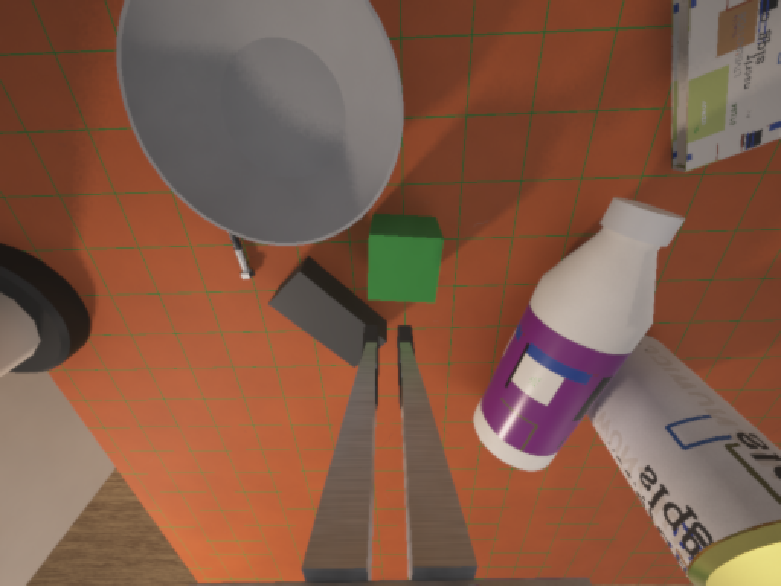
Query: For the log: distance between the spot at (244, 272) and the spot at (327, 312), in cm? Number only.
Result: 6
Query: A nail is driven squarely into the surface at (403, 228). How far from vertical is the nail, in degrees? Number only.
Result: 90
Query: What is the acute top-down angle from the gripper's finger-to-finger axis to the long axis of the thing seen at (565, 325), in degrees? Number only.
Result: 78
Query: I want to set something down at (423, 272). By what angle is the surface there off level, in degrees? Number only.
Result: 0
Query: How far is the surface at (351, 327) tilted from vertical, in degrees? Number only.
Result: 89
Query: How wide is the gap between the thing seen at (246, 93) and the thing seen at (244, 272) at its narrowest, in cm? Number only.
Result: 2
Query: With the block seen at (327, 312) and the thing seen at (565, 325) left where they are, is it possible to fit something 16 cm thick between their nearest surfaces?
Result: no
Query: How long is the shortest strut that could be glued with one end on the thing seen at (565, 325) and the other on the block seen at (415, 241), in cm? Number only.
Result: 6
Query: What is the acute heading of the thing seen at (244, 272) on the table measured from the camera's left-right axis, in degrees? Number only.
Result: 83
